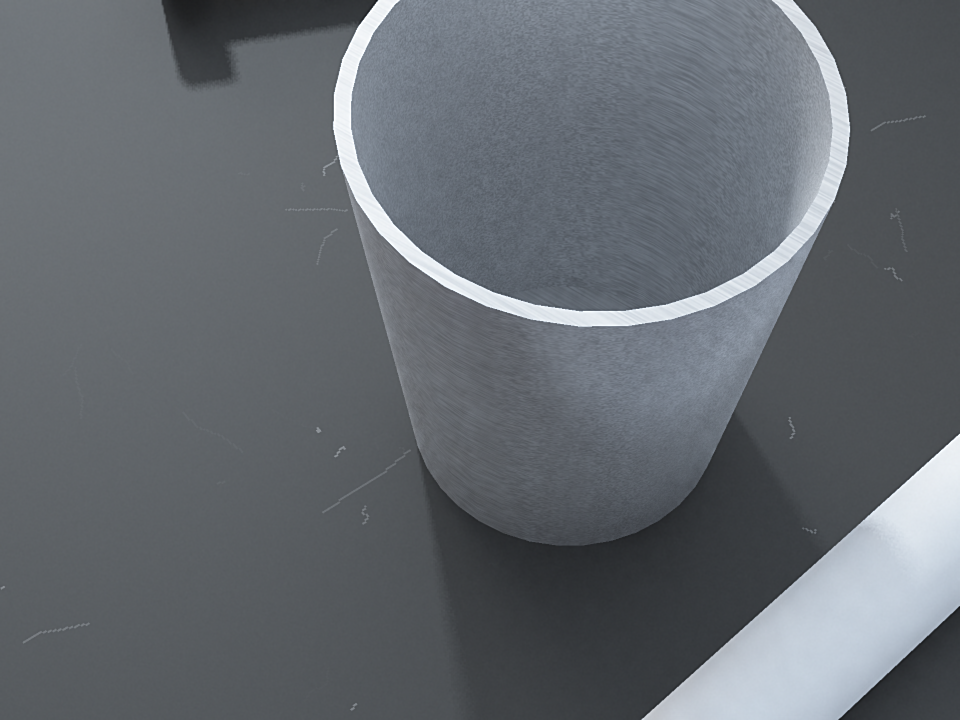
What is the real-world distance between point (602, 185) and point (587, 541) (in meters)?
0.072

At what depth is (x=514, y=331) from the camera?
439mm

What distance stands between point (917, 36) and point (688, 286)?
4.06 inches

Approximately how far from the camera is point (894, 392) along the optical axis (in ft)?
1.788

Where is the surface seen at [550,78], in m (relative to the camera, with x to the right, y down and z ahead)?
(0.014, -0.055, 0.507)

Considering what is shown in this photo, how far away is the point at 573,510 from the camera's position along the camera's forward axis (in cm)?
50.7

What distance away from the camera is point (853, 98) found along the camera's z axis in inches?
23.11

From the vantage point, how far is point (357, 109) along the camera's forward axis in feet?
1.519

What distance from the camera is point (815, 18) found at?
1.967 feet

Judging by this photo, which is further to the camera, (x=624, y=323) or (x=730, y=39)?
(x=730, y=39)

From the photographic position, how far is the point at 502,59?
1.640 feet

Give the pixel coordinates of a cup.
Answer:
(583, 216)

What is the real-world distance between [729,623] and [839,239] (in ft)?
0.319

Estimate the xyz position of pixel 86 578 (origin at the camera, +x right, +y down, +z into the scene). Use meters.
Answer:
(-0.078, 0.043, 0.518)

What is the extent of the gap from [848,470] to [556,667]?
2.97 inches

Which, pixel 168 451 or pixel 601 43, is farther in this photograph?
pixel 168 451

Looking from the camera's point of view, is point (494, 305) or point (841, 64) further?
point (841, 64)

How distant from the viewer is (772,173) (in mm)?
490
